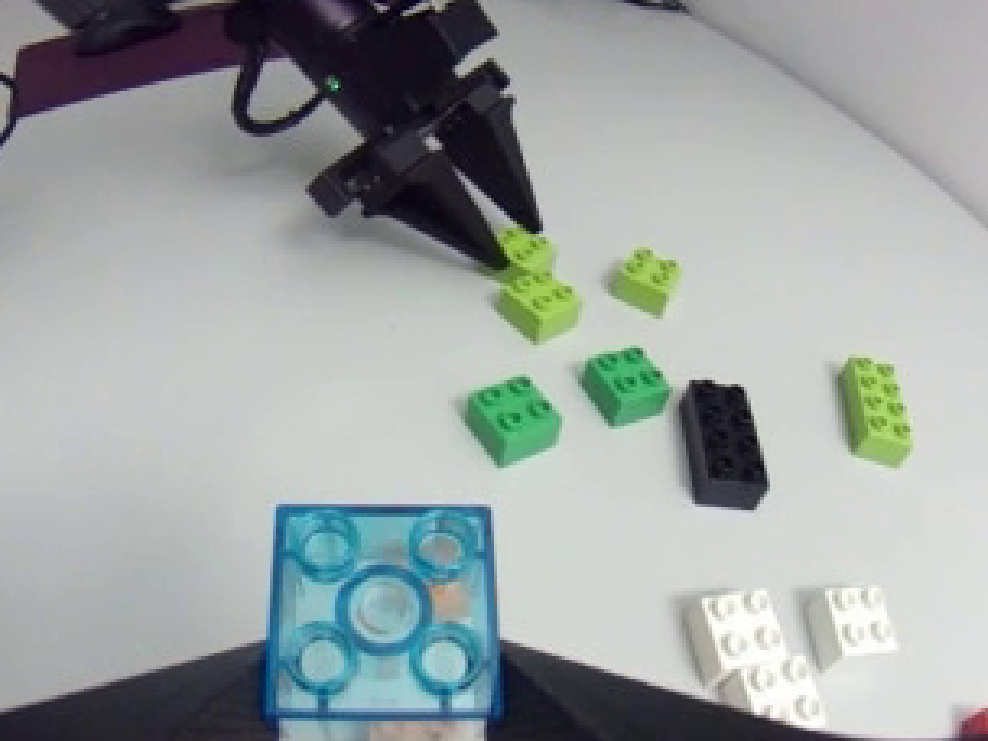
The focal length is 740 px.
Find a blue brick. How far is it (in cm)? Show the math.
Pixel: (381, 606)
Opposite edges: (271, 612), (498, 612)
Span in the image = 498 − 271 = 227 px
Physical span ≈ 3.3 cm
Depth = focal length × physical span / span in the image = 740 × 3.3 / 227 = 10.8 cm
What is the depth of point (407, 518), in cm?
11.2
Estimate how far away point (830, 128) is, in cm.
62.9
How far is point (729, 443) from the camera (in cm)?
31.8
